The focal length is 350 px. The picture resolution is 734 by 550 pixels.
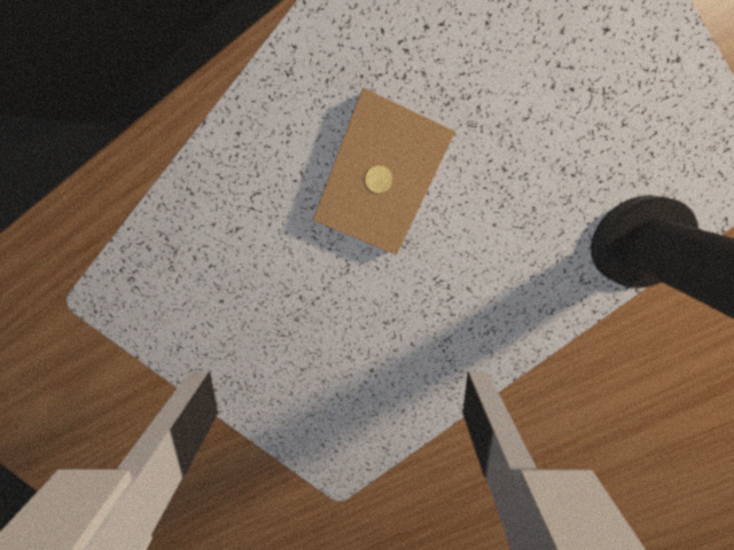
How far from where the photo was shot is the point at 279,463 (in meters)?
0.47

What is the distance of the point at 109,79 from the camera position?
881mm

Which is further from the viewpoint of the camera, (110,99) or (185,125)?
(110,99)

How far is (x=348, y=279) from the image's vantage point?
37.2 centimetres

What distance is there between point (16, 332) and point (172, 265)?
0.697 feet

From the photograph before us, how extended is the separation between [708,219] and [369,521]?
544mm

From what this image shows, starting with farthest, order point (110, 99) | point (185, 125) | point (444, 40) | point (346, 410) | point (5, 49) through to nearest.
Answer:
point (110, 99) → point (5, 49) → point (346, 410) → point (185, 125) → point (444, 40)

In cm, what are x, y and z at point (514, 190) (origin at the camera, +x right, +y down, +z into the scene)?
(14.1, -8.1, 33.8)

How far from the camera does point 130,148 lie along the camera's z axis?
13.05 inches

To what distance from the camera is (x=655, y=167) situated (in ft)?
1.08

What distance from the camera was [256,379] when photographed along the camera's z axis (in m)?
0.42

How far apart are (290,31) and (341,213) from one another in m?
0.16

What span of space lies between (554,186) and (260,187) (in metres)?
0.28

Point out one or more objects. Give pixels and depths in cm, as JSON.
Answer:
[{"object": "box", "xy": [393, 150], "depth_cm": 30.1}, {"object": "coin", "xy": [379, 179], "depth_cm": 30.7}]

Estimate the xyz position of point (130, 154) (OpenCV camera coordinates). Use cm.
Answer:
(-22.3, -11.4, 33.3)

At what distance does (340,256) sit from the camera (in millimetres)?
364

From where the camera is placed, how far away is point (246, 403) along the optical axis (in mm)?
431

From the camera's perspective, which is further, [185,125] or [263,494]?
[263,494]
